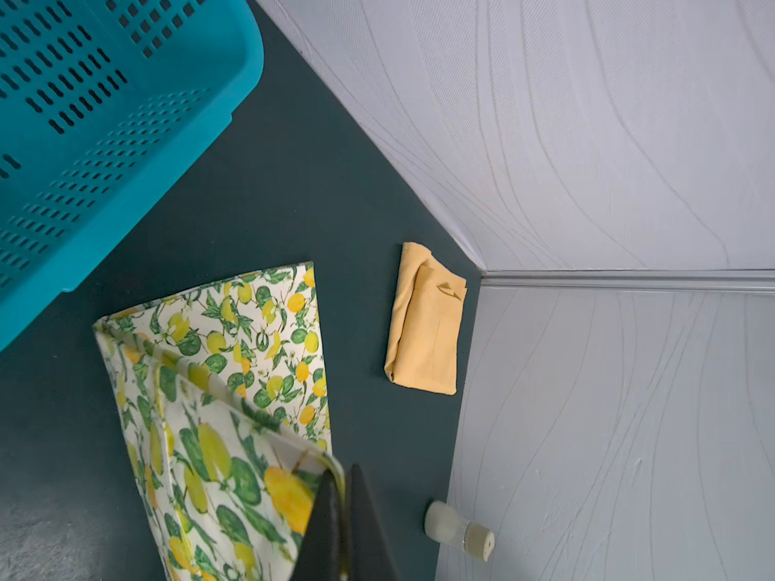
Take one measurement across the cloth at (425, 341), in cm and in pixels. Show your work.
Actual span ≈ 19.9 cm
Edge pixels: (418, 389), (437, 261)
Span in pixels = sqrt((437 - 418)^2 + (389 - 261)^2) = 129 px
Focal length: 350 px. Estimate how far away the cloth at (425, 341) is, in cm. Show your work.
Distance from the camera = focal length * actual span / span in pixels = 350 * 19.9 / 129 = 54.0 cm
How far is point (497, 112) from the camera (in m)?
0.410
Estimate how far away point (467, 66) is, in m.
0.370
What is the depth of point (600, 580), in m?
0.570
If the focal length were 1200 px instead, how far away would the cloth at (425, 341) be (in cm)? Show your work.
Distance from the camera = focal length * actual span / span in pixels = 1200 * 19.9 / 129 = 185.1 cm
